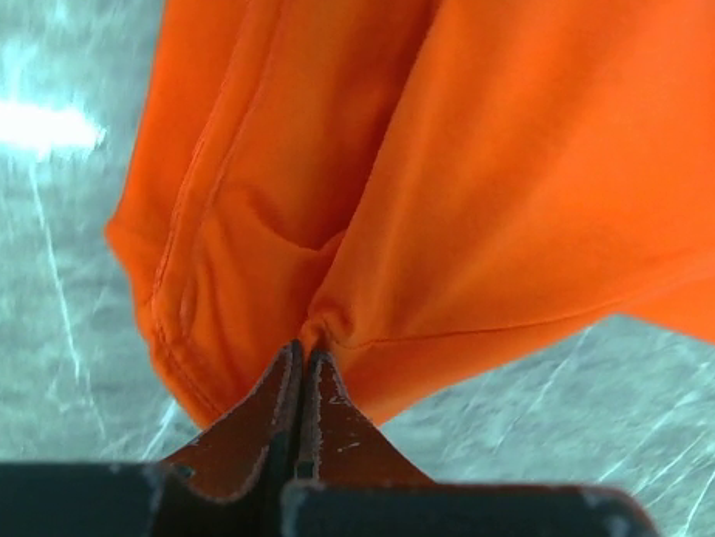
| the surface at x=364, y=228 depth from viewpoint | 169 mm. |
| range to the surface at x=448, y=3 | 153 mm. |
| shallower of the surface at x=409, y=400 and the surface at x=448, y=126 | The surface at x=448, y=126. |
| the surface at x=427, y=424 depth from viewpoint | 234 mm. |
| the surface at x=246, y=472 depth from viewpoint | 74 mm. |
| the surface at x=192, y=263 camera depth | 168 mm. |
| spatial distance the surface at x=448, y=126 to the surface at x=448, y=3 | 30 mm. |
